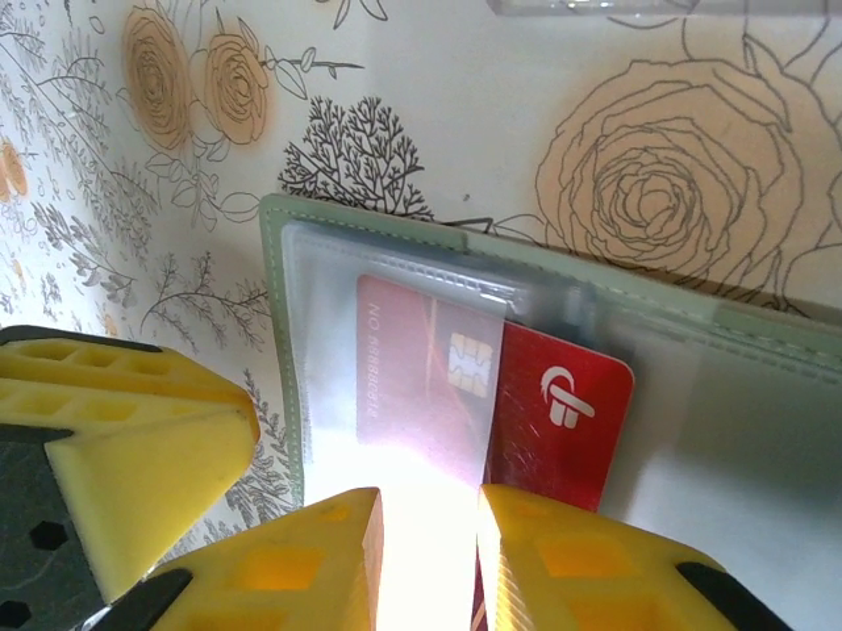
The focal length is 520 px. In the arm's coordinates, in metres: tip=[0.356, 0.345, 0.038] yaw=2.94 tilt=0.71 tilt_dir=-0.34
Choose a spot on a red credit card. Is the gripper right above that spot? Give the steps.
Red credit card: pixel (428, 351)
Where the gripper would land: (464, 482)
Error right in the image ≈ -0.007 m
Error up in the image ≈ 0.026 m
Image right, in the arm's axes = (cos(yaw), sin(yaw)) = (cos(2.94), sin(2.94)) = (-0.980, 0.200)
Image up, in the arm's axes = (-sin(yaw), cos(yaw)) = (-0.200, -0.980)
Move = error right * image right + error up * image up = -0.007 * (-0.980, 0.200) + 0.026 * (-0.200, -0.980) = (0.002, -0.027) m
Goal = tip + move = (0.356, 0.345) + (0.002, -0.027) = (0.358, 0.318) m
Distance to move = sqrt(0.002^2 + (-0.027)^2) = 0.027 m
Lined up (within 0.02 m)? 0.027 >= 0.02, so no
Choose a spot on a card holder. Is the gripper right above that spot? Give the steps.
Card holder: pixel (729, 450)
Where the gripper would land: (464, 482)
Error right in the image ≈ 0.042 m
Error up in the image ≈ 0.021 m
Image right, in the arm's axes = (cos(yaw), sin(yaw)) = (cos(2.94), sin(2.94)) = (-0.980, 0.200)
Image up, in the arm's axes = (-sin(yaw), cos(yaw)) = (-0.200, -0.980)
Move = error right * image right + error up * image up = 0.042 * (-0.980, 0.200) + 0.021 * (-0.200, -0.980) = (-0.045, -0.012) m
Goal = tip + move = (0.356, 0.345) + (-0.045, -0.012) = (0.311, 0.333) m
Distance to move = sqrt((-0.045)^2 + (-0.012)^2) = 0.047 m
Lined up (within 0.02 m)? 0.047 >= 0.02, so no
